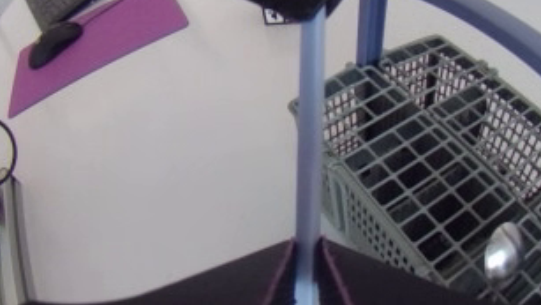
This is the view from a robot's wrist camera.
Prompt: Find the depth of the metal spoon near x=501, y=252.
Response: It's roughly 16.5 centimetres from the lens.

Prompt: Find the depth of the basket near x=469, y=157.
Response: It's roughly 22.4 centimetres from the lens.

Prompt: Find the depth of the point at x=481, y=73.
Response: It's roughly 27.0 centimetres from the lens.

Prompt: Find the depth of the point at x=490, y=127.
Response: It's roughly 23.5 centimetres from the lens.

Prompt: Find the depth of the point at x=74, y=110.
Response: It's roughly 53.9 centimetres from the lens.

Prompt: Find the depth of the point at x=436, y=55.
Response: It's roughly 29.1 centimetres from the lens.

